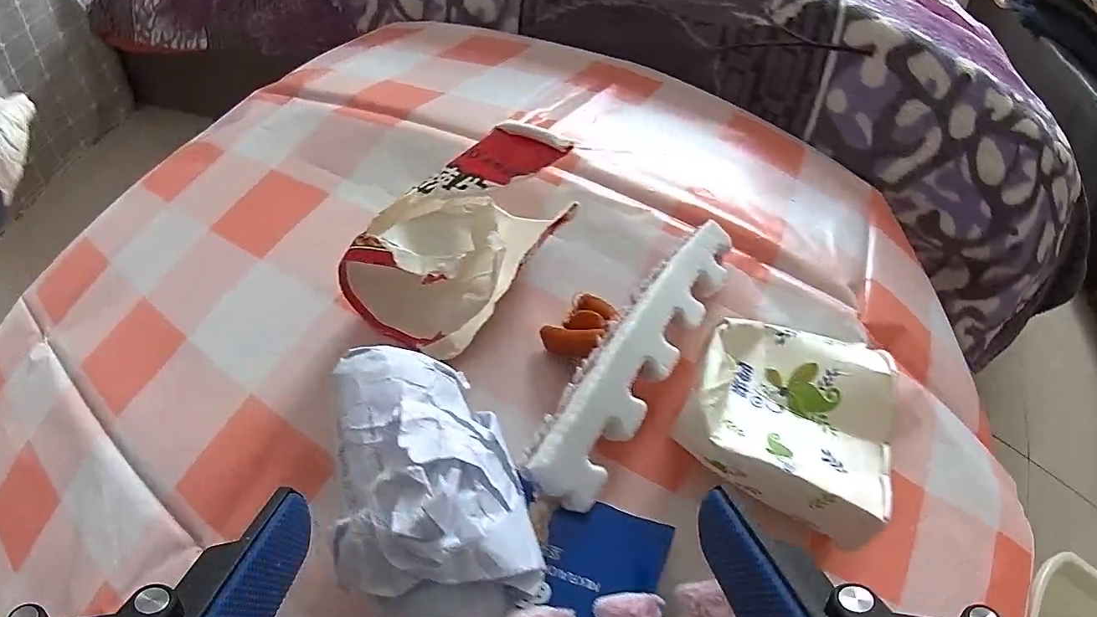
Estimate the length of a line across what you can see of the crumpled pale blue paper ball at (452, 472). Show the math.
Actual span: about 4.9 cm
Endpoints: (337, 476), (516, 471)
Apparent span = sqrt((516 - 337)^2 + (476 - 471)^2) = 179 px
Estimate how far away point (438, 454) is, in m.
0.123
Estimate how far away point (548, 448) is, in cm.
15.4
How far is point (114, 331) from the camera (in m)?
0.226
